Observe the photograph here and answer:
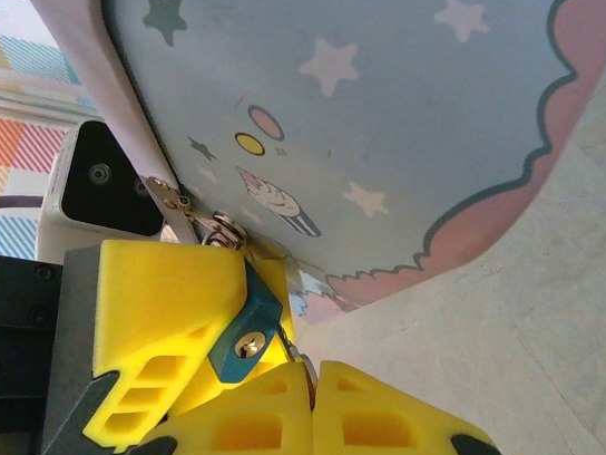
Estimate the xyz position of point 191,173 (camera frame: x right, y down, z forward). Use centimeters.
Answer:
(-2.5, -1.2, 9.9)

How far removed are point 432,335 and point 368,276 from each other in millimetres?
141

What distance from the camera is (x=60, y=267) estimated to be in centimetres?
15.3

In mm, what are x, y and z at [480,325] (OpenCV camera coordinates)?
(75, 41, 183)

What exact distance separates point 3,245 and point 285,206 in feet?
2.61

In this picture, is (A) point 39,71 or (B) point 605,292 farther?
(A) point 39,71

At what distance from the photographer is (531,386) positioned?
0.502 feet

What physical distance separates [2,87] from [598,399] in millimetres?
920

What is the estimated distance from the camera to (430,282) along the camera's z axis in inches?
8.82

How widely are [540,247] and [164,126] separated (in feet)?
0.46

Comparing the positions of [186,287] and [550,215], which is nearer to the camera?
[186,287]

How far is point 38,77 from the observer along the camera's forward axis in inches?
28.51

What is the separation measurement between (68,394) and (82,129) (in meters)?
0.10

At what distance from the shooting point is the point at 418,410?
71mm

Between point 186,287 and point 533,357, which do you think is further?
point 533,357

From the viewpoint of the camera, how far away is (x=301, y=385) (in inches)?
3.14

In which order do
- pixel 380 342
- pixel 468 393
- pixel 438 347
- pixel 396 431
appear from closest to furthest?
pixel 396 431, pixel 468 393, pixel 438 347, pixel 380 342

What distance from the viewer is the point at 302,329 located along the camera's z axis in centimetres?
41.6

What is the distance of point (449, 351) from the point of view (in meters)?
0.20

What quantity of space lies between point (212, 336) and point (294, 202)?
45 mm

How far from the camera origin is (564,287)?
146 mm

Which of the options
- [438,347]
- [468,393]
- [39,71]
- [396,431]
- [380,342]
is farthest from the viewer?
[39,71]

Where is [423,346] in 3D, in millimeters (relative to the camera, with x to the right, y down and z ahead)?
(61, 60, 221)
